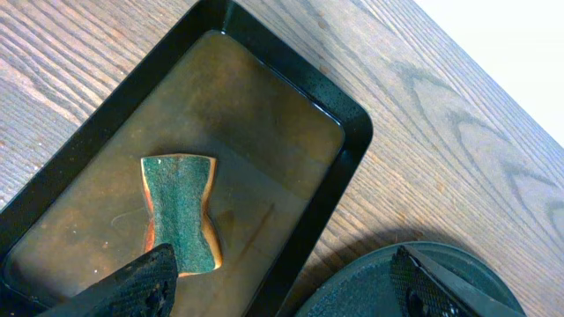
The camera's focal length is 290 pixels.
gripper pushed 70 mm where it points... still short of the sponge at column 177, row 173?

yes

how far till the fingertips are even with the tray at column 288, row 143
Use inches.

7.2 in along the approach axis.

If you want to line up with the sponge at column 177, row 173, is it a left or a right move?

Left for the sponge at column 177, row 173.

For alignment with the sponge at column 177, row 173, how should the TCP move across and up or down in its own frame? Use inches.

Move the gripper 3.0 in to the left and 1.1 in down.

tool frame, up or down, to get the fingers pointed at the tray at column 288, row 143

For pointing at the tray at column 288, row 143, the required vertical shift in the end effector's frame is down.

